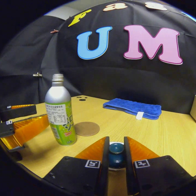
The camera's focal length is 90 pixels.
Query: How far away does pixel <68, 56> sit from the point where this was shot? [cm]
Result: 75.4 cm
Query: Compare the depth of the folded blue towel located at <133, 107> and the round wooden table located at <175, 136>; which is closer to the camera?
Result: the round wooden table
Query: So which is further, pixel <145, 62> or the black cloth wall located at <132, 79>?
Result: the black cloth wall located at <132, 79>
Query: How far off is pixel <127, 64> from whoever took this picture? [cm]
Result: 50.9 cm
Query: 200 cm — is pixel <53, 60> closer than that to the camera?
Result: yes
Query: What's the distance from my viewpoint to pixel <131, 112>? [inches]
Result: 17.8 in
